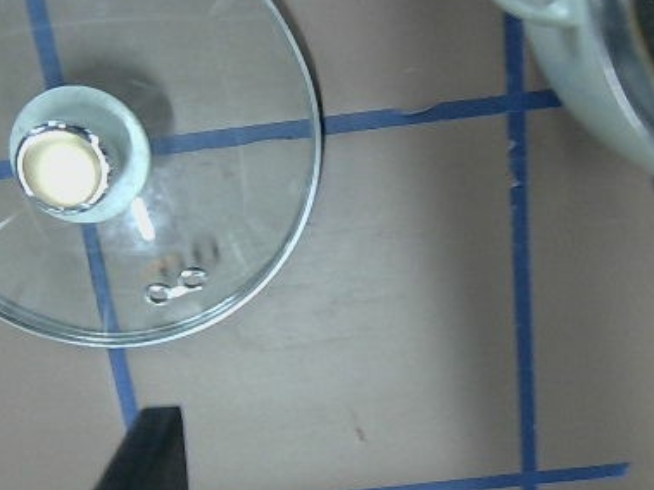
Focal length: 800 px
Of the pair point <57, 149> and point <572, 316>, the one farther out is point <572, 316>.
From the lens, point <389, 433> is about 0.506 m away.
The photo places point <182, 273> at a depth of 0.478 m.
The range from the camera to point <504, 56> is 0.441 m.
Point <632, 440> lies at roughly 0.497 m from the camera.
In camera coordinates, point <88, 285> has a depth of 0.485 m.
